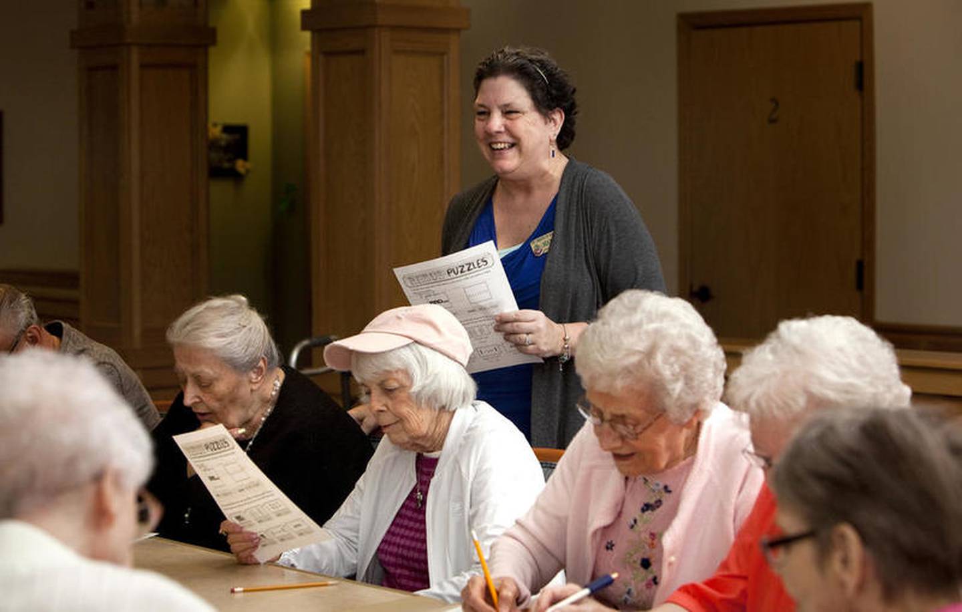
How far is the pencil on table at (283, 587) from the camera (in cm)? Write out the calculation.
Edge pixels: (230, 590), (335, 583)
Real size ≈ 20.8 cm
Size in pixels = √((335 - 230)² + (590 - 583)²) = 105 px
Focal length ≈ 1460 px
Distance = focal length · real size / size in pixels = 1460 · 20.8 / 105 = 289.2 cm
